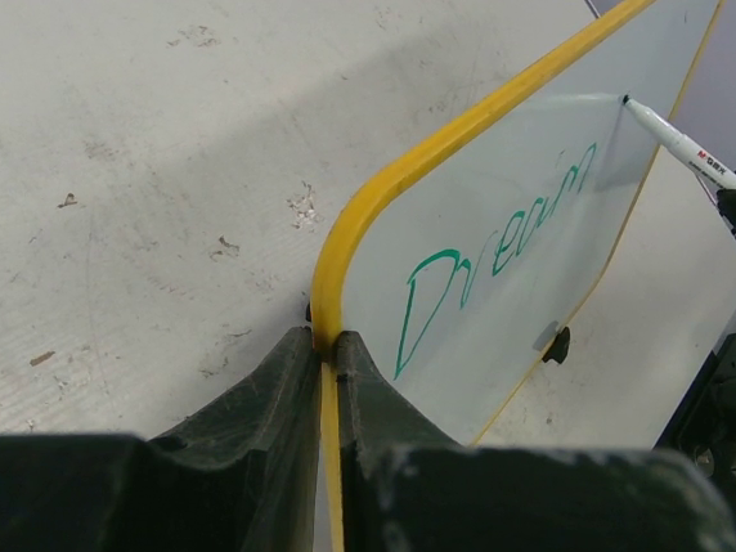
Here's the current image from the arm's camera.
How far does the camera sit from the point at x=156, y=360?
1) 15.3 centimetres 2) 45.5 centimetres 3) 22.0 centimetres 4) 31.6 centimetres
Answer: 4) 31.6 centimetres
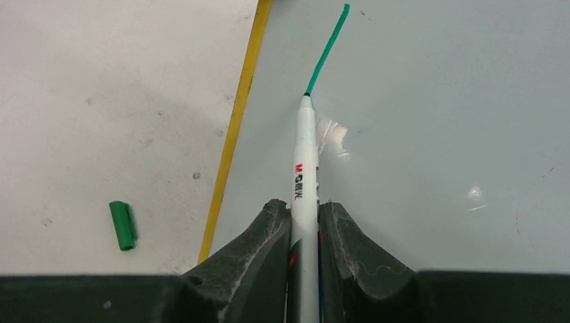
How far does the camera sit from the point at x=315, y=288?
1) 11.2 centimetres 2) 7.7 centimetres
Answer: 1) 11.2 centimetres
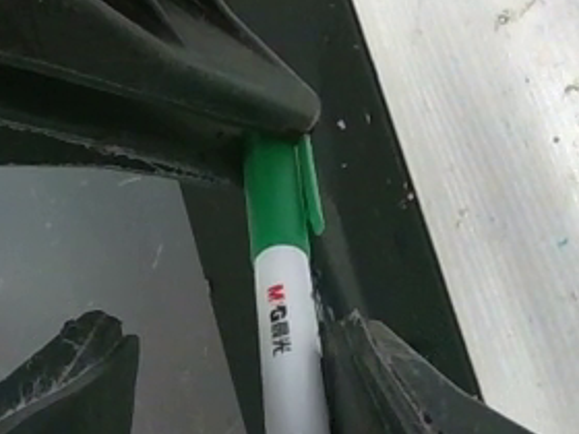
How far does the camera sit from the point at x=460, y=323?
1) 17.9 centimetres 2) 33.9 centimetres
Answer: 2) 33.9 centimetres
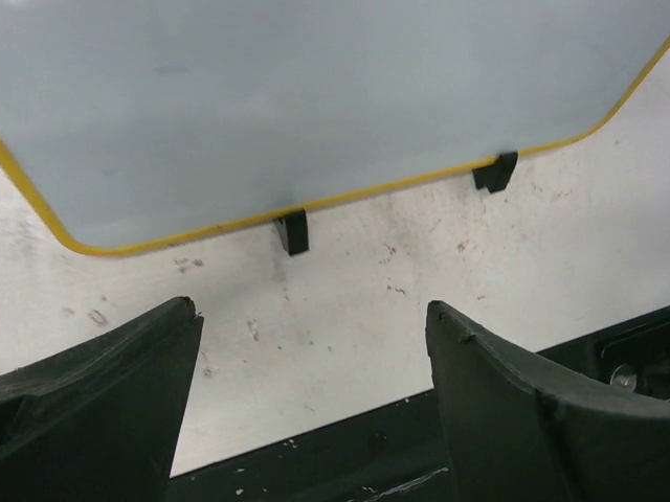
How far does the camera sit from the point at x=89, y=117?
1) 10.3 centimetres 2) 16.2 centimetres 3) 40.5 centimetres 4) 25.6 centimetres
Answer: 2) 16.2 centimetres
